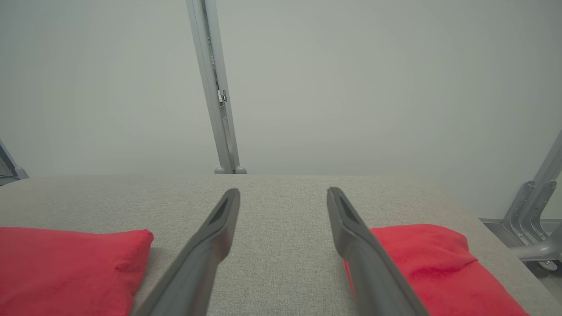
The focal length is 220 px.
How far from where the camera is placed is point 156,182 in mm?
458

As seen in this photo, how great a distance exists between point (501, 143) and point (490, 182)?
13.6 cm

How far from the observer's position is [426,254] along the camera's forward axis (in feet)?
0.711

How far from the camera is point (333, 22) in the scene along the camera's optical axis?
54.6 cm

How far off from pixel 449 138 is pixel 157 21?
905 mm

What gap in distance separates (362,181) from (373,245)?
1.311 ft

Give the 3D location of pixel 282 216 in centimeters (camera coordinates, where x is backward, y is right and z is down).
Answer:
(-33.7, 0.3, 6.3)

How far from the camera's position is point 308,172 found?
76.5cm

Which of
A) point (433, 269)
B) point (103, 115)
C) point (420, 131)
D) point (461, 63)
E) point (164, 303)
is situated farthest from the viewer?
point (103, 115)

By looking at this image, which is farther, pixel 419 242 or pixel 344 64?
pixel 344 64

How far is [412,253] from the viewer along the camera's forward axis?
0.702 feet

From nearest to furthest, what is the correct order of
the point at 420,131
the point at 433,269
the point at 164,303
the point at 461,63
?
the point at 164,303 < the point at 433,269 < the point at 461,63 < the point at 420,131

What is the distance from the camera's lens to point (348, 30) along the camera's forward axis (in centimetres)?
55.0

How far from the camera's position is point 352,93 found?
2.031ft

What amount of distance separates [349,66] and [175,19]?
49.3 centimetres

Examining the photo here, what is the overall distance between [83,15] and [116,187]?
57.2 cm

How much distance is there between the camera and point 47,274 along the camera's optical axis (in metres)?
0.204

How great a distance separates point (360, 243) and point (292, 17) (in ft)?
2.124

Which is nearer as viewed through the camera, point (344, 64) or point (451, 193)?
point (344, 64)

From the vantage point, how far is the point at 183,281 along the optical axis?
6.2cm

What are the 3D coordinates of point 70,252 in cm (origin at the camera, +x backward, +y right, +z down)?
(-22.4, -22.4, 8.3)

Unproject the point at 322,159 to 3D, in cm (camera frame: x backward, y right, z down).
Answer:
(-73.3, 14.2, -5.3)

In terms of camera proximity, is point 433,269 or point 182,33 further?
point 182,33
